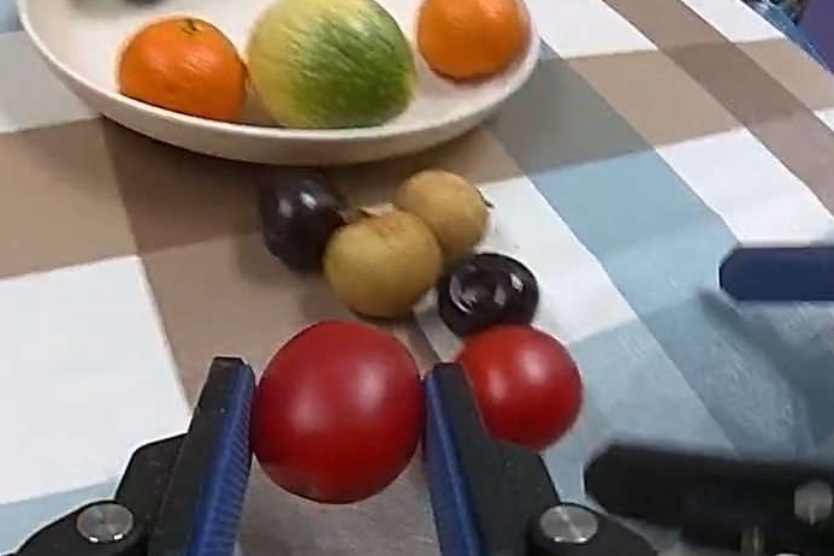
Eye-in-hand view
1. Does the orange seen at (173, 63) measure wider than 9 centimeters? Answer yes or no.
no
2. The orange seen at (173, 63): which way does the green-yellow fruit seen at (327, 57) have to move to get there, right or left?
left
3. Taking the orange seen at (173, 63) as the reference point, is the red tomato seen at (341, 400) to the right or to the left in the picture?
right
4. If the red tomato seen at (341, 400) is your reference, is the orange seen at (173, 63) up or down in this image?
up
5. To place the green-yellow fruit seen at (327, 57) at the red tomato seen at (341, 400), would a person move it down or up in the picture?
down
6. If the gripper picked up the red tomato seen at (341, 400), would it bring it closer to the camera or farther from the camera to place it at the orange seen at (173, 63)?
farther
